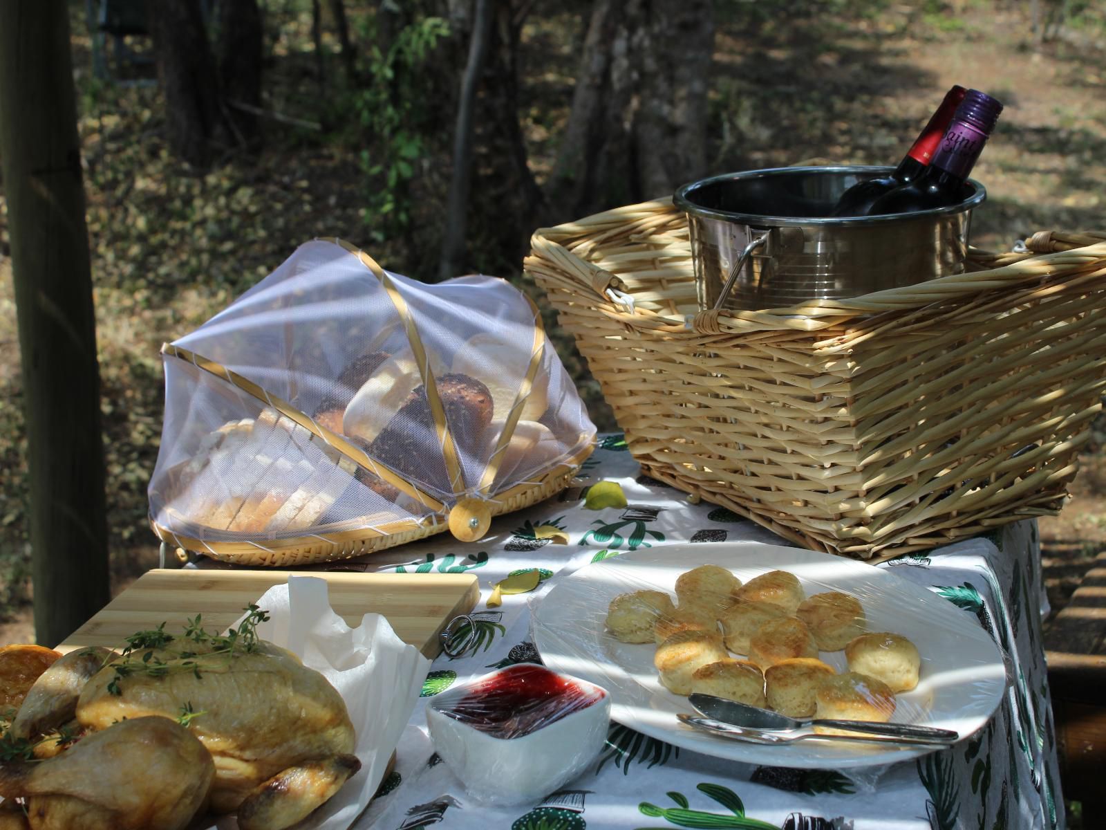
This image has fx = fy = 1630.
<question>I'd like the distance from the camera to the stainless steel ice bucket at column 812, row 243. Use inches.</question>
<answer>Approximately 44.6 inches.</answer>
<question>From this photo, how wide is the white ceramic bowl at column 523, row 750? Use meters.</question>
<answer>My estimate is 0.097 meters.</answer>
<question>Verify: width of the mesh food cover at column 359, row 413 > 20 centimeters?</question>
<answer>Yes.</answer>
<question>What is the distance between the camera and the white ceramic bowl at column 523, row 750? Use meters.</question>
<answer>The white ceramic bowl at column 523, row 750 sits about 0.910 meters away.</answer>
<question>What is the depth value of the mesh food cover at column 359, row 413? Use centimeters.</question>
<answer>It's 122.7 centimeters away.</answer>
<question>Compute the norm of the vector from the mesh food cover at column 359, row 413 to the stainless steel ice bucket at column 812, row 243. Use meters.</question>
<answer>Best guess: 0.359 meters.</answer>
